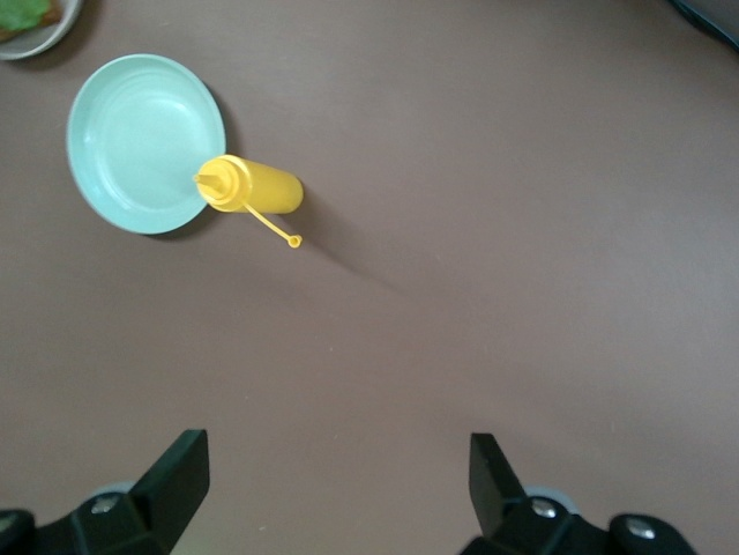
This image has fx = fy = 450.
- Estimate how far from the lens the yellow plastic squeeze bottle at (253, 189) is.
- 40.4 centimetres or so.
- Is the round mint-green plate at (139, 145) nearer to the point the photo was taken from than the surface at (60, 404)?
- yes
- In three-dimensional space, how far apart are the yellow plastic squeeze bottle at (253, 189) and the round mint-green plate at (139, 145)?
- 22.4 centimetres or so.
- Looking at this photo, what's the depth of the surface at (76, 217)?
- I'd say 56.4 centimetres.
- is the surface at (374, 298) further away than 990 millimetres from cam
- no
